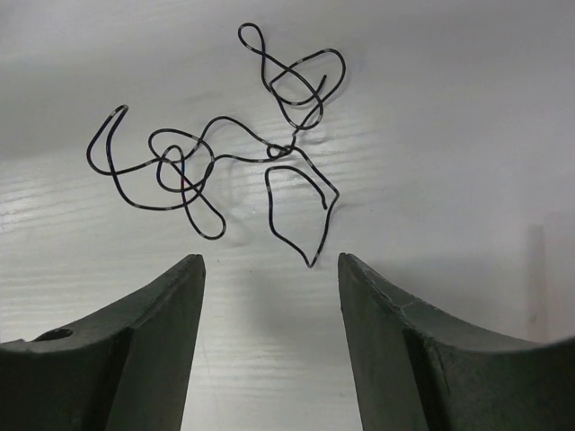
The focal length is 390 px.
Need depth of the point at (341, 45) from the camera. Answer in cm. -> 18.0 cm
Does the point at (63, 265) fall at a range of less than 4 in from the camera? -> Nope
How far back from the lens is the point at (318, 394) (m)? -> 0.177 m
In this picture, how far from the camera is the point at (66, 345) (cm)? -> 6.2 cm
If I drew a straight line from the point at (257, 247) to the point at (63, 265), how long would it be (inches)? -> 4.2 in
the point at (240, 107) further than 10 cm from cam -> Yep
